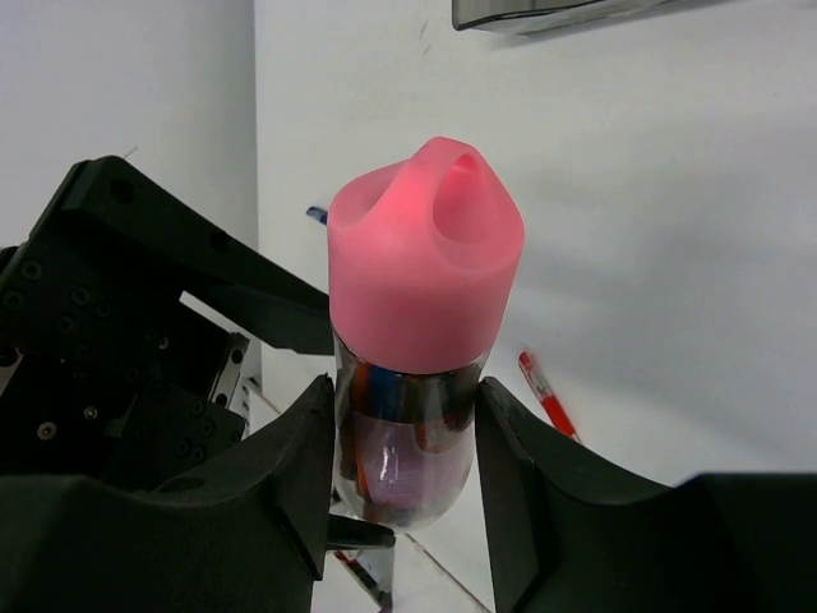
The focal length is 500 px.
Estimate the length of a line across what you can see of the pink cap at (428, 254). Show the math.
Actual size ≈ 4.0 cm
Edge pixels: (329, 258), (519, 252)
Apparent size = √((519 - 329)² + (258 - 252)²) = 190 px
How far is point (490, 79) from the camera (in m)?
0.36
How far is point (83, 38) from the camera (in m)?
0.61
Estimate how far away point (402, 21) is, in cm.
42.8
